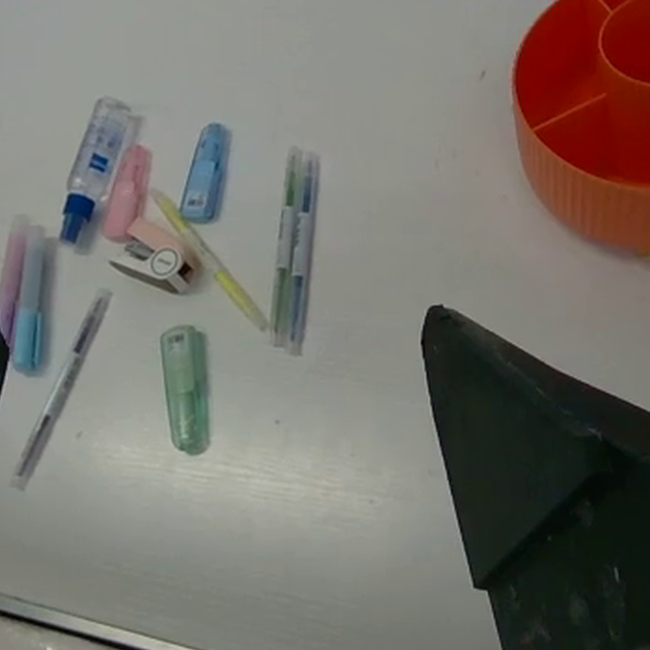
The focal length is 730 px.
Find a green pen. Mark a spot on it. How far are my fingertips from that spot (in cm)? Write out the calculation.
Where the fingertips would meet: pixel (211, 323), depth ≈ 14.9 cm
Green pen: pixel (183, 351), depth ≈ 49.6 cm
Ahead = object depth − fingertip depth = 49.6 − 14.9 = 34.7 cm
Right of the fingertips ≈ -3.3 cm
Down from the fingertips ≈ 6.3 cm
Total distance = √(ahead² + right² + down²) = √(34.7² + (-3.3)² + 6.3²) = 35.4 cm
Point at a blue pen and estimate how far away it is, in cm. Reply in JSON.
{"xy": [205, 179], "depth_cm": 55.5}
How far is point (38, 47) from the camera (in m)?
0.718
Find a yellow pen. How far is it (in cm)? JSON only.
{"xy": [162, 202], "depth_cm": 57.3}
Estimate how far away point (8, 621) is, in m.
0.464
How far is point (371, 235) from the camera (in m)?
0.497
